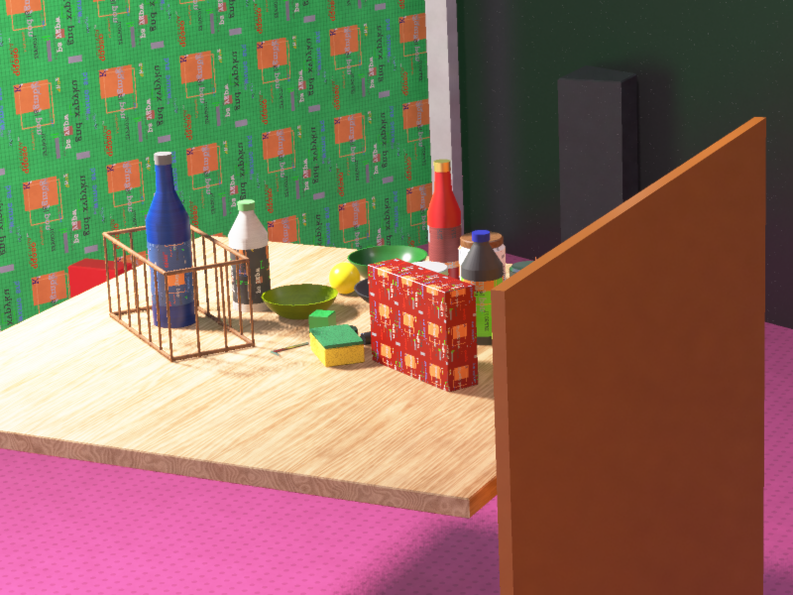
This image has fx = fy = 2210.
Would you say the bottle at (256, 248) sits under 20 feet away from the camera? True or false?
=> true
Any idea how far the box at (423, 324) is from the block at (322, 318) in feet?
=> 1.1 feet
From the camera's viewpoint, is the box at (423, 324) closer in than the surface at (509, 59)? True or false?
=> true
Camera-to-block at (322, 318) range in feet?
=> 12.2 feet
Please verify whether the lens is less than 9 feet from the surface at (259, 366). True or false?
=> false
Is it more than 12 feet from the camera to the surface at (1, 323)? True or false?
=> true
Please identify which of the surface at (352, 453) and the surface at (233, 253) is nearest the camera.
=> the surface at (352, 453)
